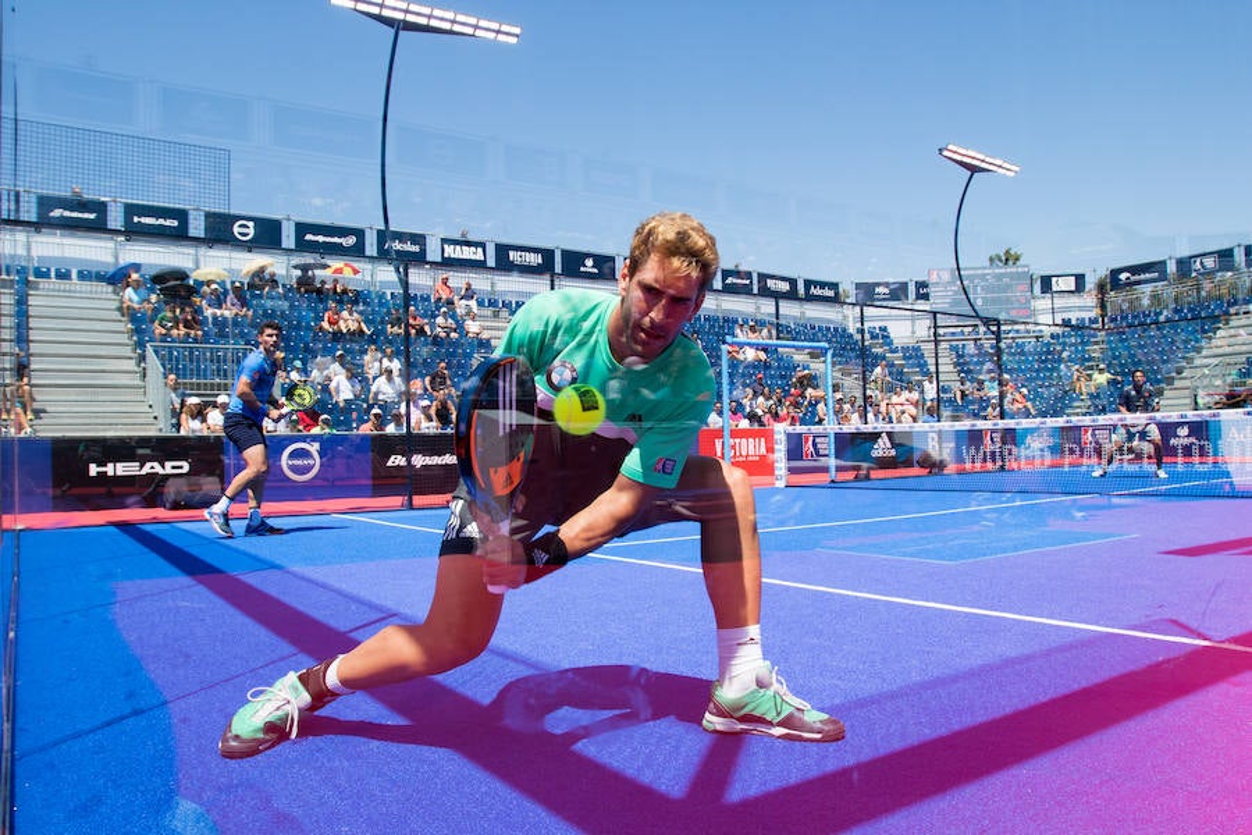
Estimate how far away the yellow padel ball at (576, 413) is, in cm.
143.3
